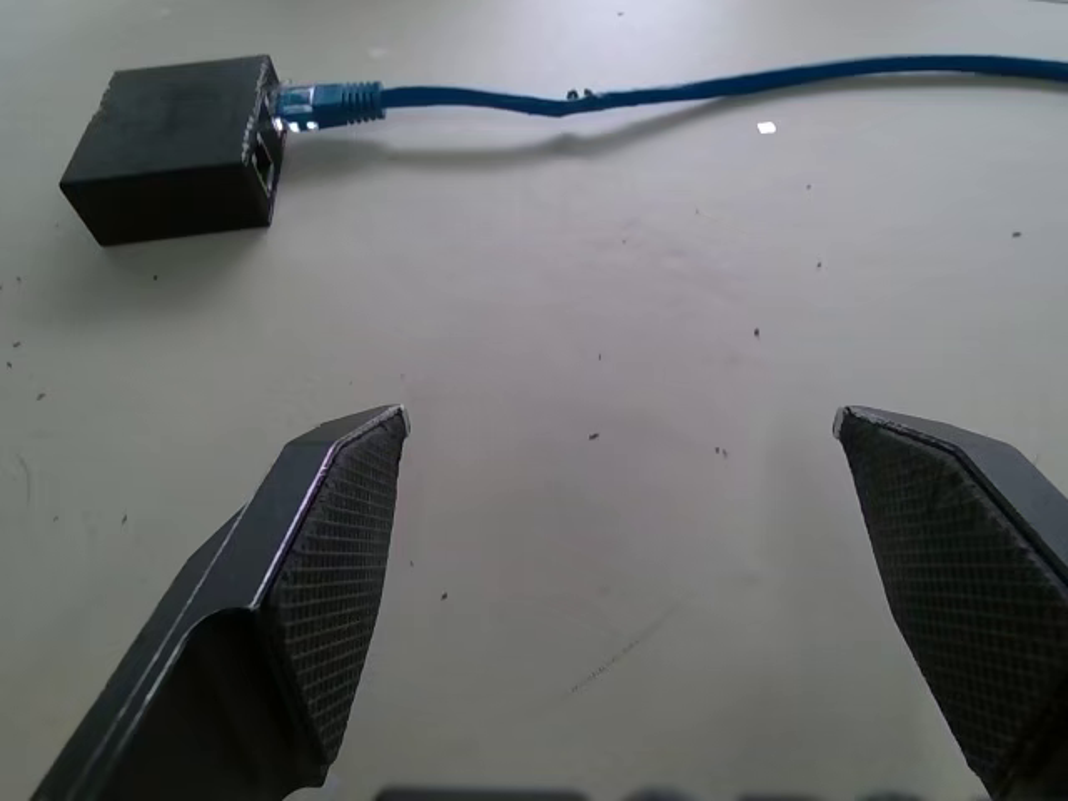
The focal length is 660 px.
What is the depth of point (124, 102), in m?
0.163
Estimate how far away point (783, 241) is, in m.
0.155
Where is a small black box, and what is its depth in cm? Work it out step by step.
Position in the image: (176, 157)
Edge pixels: (69, 163), (285, 137)
Size in the image = sqrt((285 - 69)^2 + (163 - 137)^2) = 218 px
Actual size: about 5.0 cm
Depth = focal length * actual size / size in the image = 660 * 5.0 / 218 = 15.1 cm
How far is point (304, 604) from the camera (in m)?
0.065
